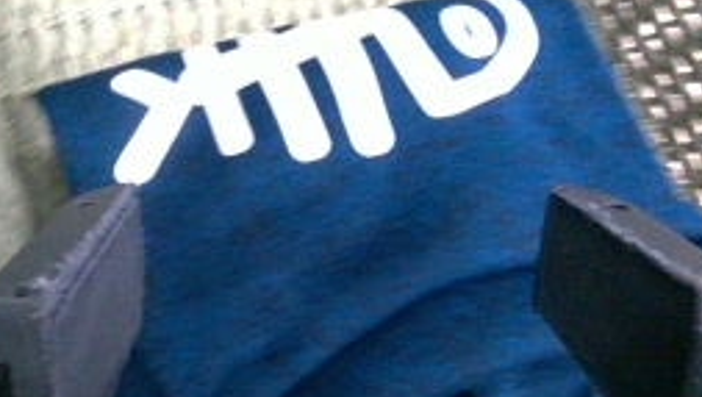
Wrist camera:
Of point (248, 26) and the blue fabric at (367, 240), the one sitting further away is point (248, 26).
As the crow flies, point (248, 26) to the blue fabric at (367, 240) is 0.118 m.
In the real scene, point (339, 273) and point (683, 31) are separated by 0.178 m, point to point.
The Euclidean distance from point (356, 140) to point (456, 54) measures 0.047 m.
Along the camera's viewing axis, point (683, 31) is 0.249 m out.
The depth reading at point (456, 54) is 0.198 m.
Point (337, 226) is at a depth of 0.173 m.
